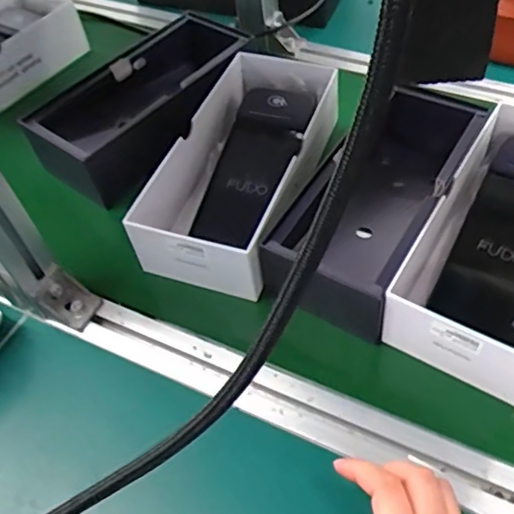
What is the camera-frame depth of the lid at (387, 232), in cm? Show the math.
Edge pixels: (426, 91), (316, 316)
Physical span across the view ≈ 23.7 cm
Span in pixels = √((426 − 316)² + (316 − 91)²) = 250 px
Focal length ≈ 580 px
Distance from the camera = focal length × physical span ÷ span in pixels = 580 × 23.7 ÷ 250 = 55.0 cm
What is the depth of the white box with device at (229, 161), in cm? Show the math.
Edge pixels: (279, 57), (179, 281)
Physical span across the view ≈ 25.0 cm
Span in pixels = √((279 − 179)² + (281 − 57)²) = 245 px
Distance from the camera = focal length × physical span ÷ span in pixels = 580 × 25.0 ÷ 245 = 59.2 cm
